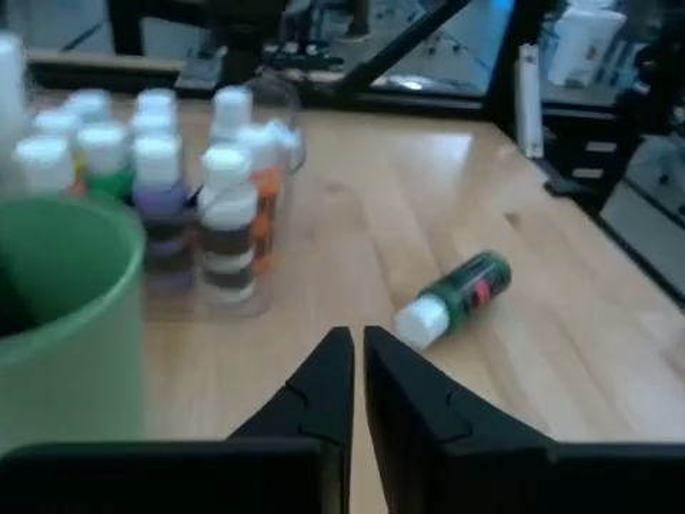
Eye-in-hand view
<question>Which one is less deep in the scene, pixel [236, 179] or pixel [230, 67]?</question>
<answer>Pixel [236, 179]</answer>
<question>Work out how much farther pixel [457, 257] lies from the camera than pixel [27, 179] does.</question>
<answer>Approx. 15.2 centimetres</answer>
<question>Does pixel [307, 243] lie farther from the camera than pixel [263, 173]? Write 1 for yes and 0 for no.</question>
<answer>1</answer>
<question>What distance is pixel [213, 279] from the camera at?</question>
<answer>Approx. 28.7 centimetres</answer>
